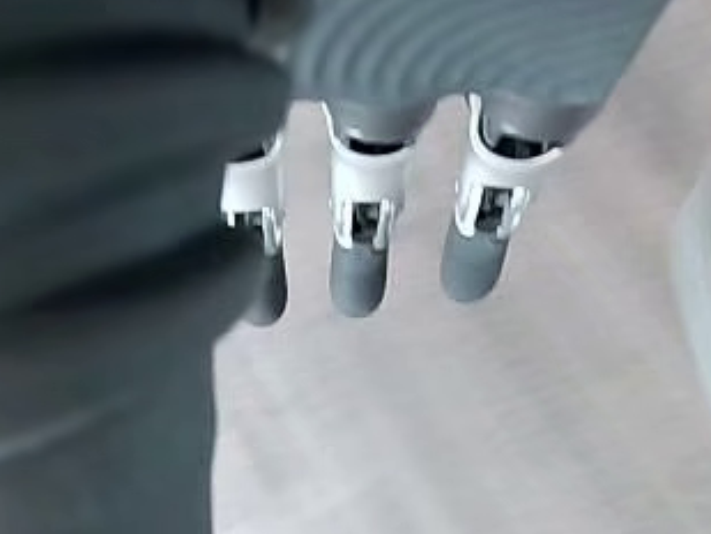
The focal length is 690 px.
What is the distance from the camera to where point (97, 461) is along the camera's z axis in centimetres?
5.9

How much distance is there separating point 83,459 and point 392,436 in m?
0.616

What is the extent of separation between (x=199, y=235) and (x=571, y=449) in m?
0.574

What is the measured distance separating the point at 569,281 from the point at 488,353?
91 millimetres

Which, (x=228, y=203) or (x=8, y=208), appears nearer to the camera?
(x=8, y=208)

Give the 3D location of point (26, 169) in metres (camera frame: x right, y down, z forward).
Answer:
(-0.023, -0.007, 0.048)

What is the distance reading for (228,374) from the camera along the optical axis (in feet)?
2.462

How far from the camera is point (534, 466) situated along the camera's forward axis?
59.1cm

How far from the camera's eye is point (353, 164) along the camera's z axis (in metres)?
0.155

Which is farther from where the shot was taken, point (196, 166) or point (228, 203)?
point (228, 203)

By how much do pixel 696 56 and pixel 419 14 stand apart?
599mm

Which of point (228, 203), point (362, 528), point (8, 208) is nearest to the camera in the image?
point (8, 208)

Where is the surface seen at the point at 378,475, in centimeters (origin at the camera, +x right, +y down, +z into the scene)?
(2.2, 20.1, 65.4)

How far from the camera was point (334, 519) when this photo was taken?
0.667m

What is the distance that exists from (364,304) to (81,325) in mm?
140

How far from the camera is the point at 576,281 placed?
607 millimetres

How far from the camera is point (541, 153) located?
14.1cm

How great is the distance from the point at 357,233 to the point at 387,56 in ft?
0.294

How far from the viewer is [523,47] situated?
9.1 centimetres

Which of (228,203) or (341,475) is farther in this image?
(341,475)

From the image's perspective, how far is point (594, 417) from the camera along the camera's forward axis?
578 mm

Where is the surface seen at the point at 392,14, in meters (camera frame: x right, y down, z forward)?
(0.004, -0.026, 0.079)

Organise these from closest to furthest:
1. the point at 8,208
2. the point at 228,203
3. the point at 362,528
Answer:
the point at 8,208
the point at 228,203
the point at 362,528
